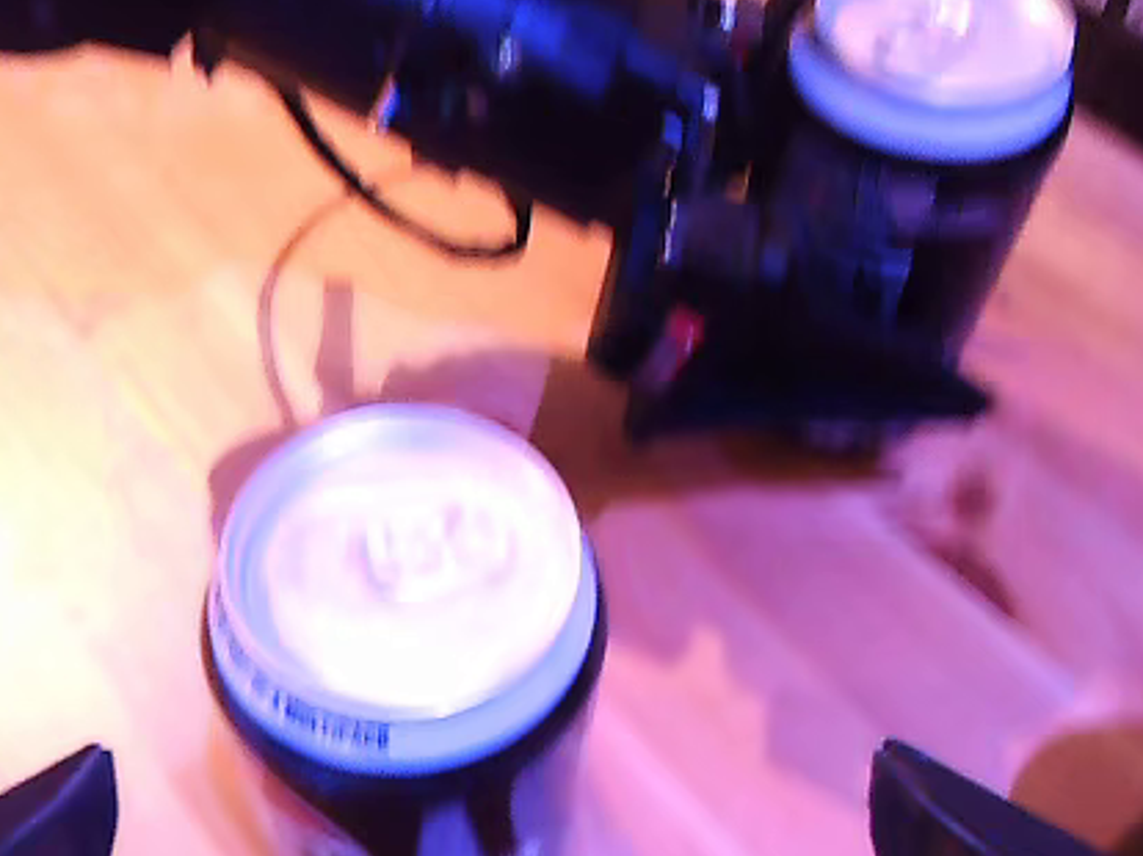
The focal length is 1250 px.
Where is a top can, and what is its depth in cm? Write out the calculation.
Pixel: (404, 595)
Endpoints: (213, 590), (597, 590)
Size in the image = 597 - 213 = 384 px
Physical size ~ 5.7 cm
Depth = focal length * physical size / size in the image = 1250 * 5.7 / 384 = 18.6 cm
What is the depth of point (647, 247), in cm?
26.4
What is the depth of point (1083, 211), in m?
0.399
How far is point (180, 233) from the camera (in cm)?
39.3
